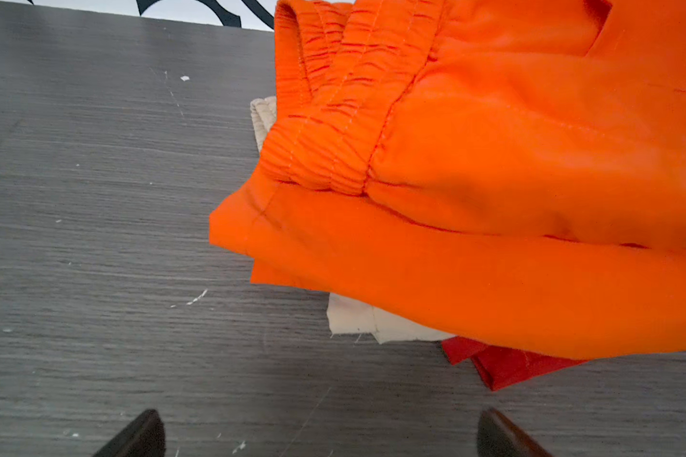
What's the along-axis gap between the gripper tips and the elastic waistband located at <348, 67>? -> Around 4.2 in
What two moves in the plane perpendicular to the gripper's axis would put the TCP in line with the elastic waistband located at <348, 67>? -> Right by 0.5 in, then up by 3.4 in
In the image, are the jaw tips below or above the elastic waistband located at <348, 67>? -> Below
